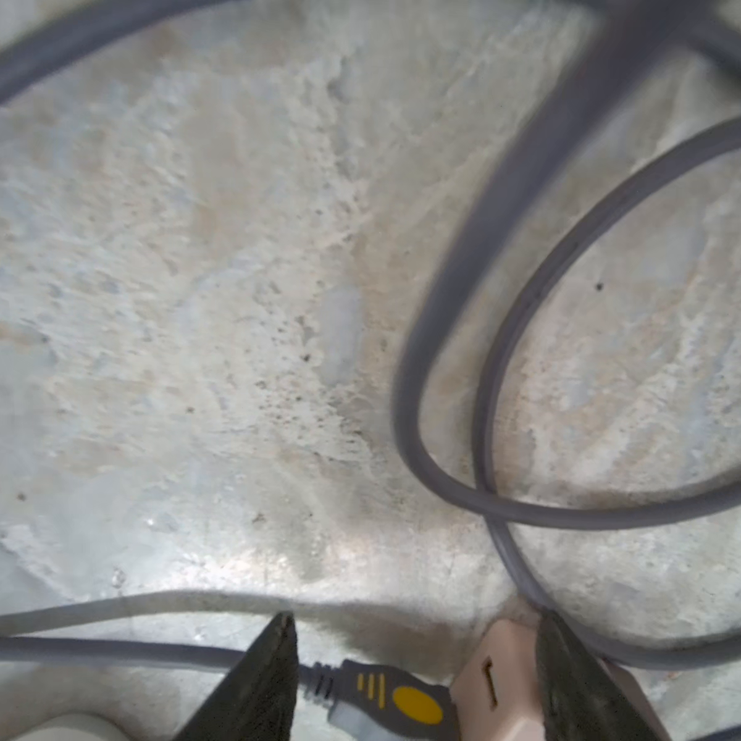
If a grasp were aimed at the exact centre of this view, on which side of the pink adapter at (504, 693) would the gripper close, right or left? Left.
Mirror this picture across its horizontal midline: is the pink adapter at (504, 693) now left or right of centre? Right.
